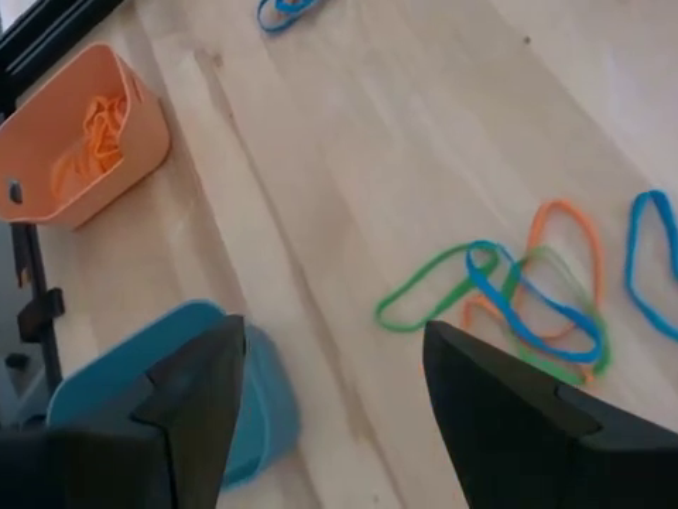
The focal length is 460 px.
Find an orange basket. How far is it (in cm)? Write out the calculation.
Location: (47, 192)
Edges: (28, 100), (114, 200)
Size in the image = sqrt((114 - 28)**2 + (200 - 100)**2) = 132 px
True size ~ 11.7 cm
Distance from the camera = focal length * true size / size in the image = 460 * 11.7 / 132 = 40.8 cm
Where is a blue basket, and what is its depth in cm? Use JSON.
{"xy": [267, 430], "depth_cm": 22.8}
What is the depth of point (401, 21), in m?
0.314
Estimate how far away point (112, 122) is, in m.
0.397
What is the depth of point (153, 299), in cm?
35.7
